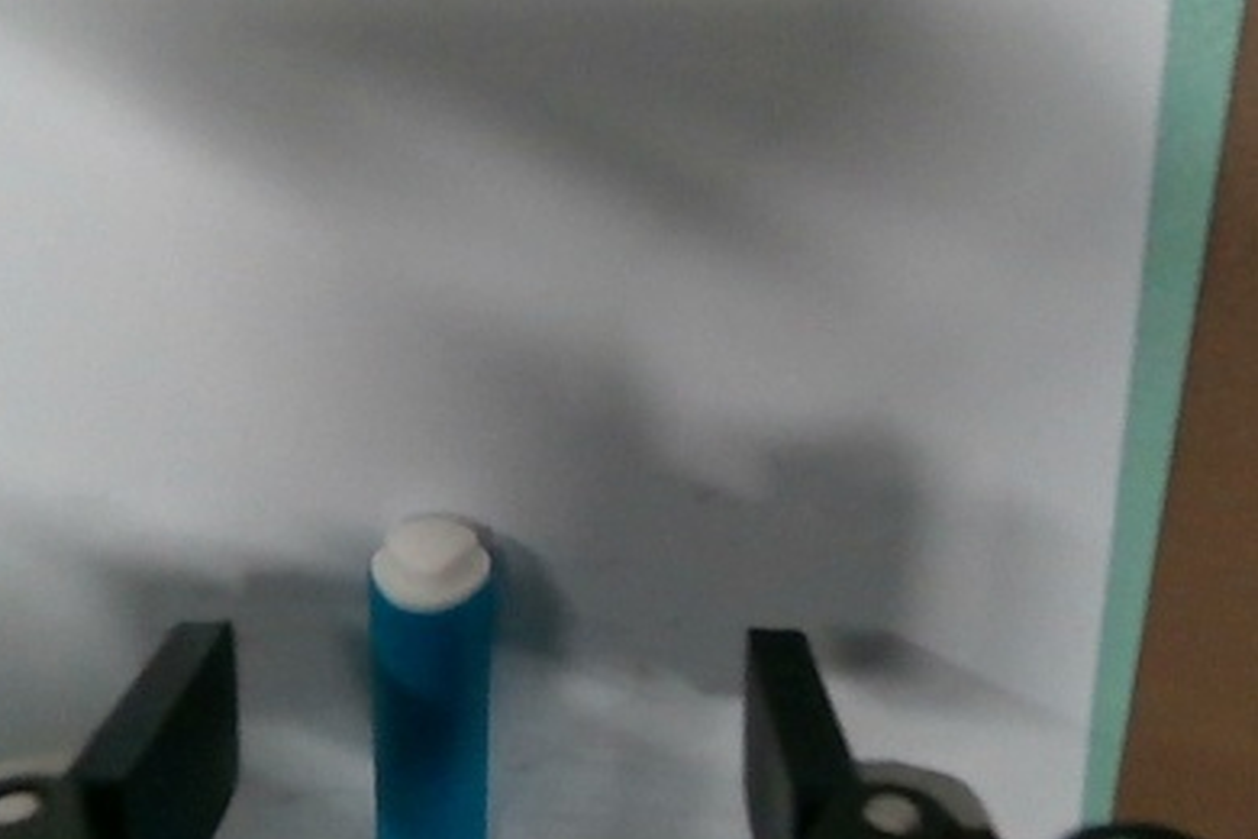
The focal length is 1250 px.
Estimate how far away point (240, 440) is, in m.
0.16
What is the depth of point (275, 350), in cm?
16.0
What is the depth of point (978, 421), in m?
0.16
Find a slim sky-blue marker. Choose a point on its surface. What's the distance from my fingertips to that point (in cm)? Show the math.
Where the fingertips would meet: pixel (499, 689), depth ≈ 16.4 cm
Slim sky-blue marker: pixel (430, 750), depth ≈ 16.2 cm
Forward = object depth − fingertip depth = 16.2 − 16.4 = -0.2 cm
Right of the fingertips ≈ -0.9 cm
Down from the fingertips ≈ 0.7 cm
Straight-line distance = √(forward² + right² + down²) = √((-0.2)² + (-0.9)² + 0.7²) = 1.2 cm
